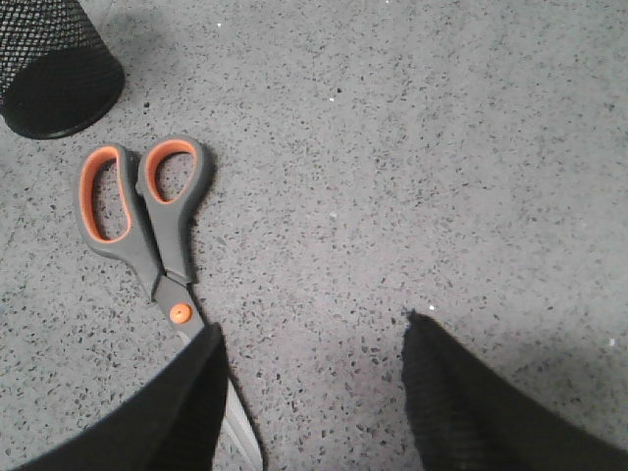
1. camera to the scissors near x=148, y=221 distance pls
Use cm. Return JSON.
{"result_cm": 26.4}
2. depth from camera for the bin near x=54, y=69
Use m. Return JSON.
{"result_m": 0.288}
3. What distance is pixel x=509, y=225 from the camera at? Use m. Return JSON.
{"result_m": 0.244}
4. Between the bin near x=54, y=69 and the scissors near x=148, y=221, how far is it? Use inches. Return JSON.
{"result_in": 4.4}
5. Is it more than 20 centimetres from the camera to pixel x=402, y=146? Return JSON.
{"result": true}
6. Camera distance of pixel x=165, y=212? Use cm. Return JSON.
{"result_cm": 25.8}
